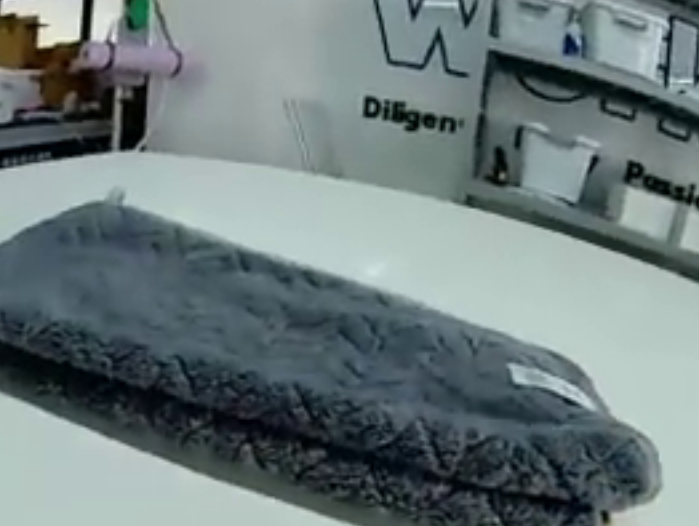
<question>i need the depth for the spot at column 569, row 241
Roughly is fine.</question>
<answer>96 centimeters</answer>
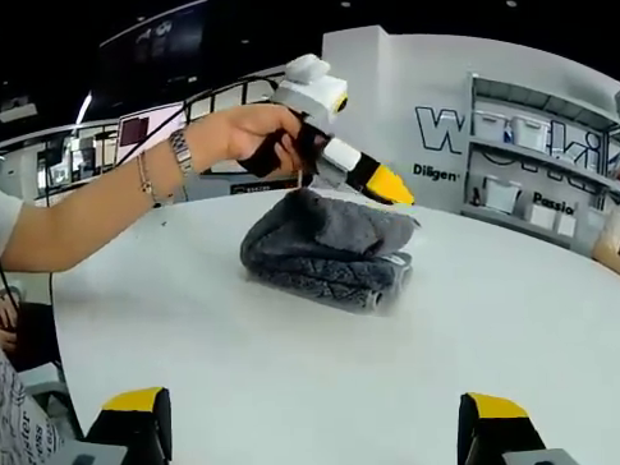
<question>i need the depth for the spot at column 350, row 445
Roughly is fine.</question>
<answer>12 centimeters</answer>
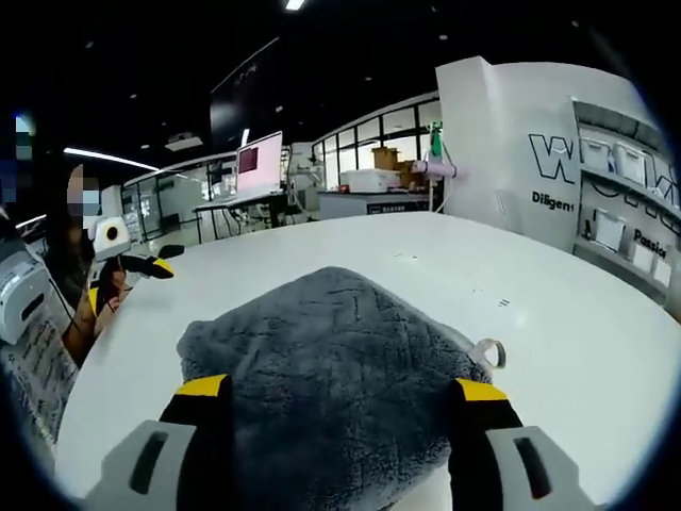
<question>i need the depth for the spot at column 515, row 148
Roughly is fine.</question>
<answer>154 centimeters</answer>
